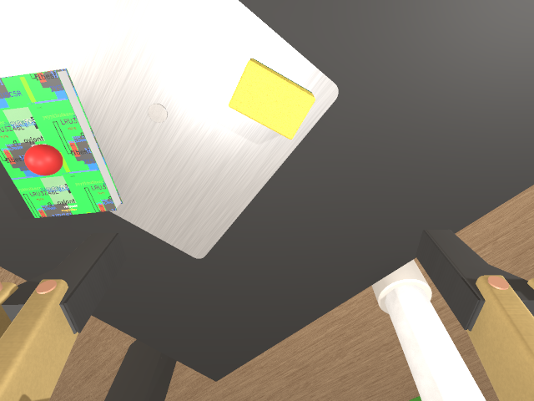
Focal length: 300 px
What left/right and up/down correction puts the sponge at pixel 271,98 dead ahead of the jaws? 0.3 centimetres to the right / 0.2 centimetres up
How far laterally do the gripper fingers have to travel to be aligned with the book at pixel 62,129? 26.3 centimetres to the left
If the end effector should aim straight at pixel 236,57, what in-plane move is needed? 3.8 centimetres to the left / 4.3 centimetres up
Q: in the gripper frame, how should the end effector translate to align with pixel 305,281? 6.6 centimetres to the right / 31.4 centimetres down
Please say distance from gripper finger tip until the ball at pixel 43,159. 38.2 centimetres
